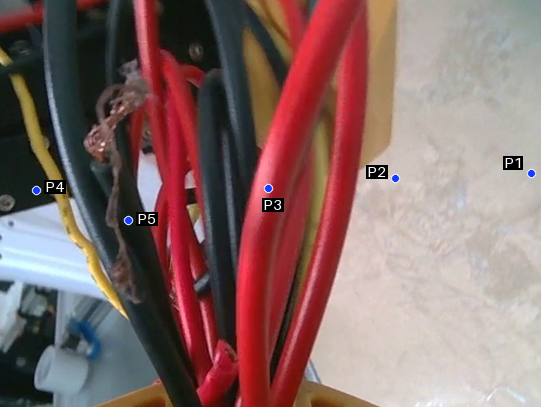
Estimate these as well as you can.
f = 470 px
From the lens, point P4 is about 144 mm away.
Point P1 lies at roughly 401 mm from the camera.
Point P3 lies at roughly 57 mm from the camera.
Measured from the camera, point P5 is 63 mm away.
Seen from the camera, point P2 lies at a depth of 506 mm.
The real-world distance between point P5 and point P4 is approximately 97 mm.
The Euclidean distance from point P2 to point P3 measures 469 mm.
